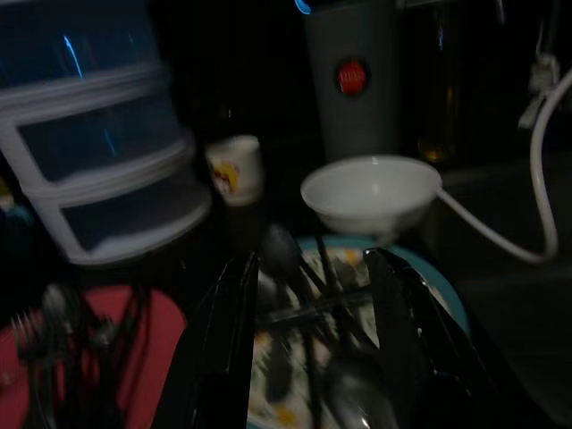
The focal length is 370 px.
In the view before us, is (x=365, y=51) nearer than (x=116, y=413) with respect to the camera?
No

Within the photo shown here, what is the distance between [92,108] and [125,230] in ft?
0.590

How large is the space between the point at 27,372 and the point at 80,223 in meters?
0.204

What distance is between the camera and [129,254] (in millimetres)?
467

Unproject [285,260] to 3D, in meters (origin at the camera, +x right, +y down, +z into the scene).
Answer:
(-0.003, 0.047, 0.359)

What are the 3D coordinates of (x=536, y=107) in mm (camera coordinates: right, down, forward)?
(371, -157, 545)

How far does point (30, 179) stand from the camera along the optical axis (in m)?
0.424

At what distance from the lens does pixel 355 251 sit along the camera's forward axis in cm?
36.7

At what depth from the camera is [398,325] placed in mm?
83

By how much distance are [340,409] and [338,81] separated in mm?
383

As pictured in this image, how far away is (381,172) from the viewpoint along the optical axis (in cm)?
47.8

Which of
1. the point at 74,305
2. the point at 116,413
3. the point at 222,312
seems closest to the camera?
the point at 222,312

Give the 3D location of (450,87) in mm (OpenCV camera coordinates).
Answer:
(238, -184, 535)

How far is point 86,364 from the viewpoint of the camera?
0.978 feet

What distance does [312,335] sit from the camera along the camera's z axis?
0.899ft

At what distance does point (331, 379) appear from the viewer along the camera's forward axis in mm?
229

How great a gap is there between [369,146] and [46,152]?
0.402 meters

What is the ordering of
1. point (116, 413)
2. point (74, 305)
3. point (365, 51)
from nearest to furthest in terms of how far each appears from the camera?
point (116, 413) < point (74, 305) < point (365, 51)

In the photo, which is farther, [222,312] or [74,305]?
[74,305]

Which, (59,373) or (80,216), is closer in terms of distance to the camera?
(59,373)

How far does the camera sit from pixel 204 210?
53.2 centimetres

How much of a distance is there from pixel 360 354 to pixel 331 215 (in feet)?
0.568

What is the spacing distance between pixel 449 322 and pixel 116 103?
42.2 centimetres
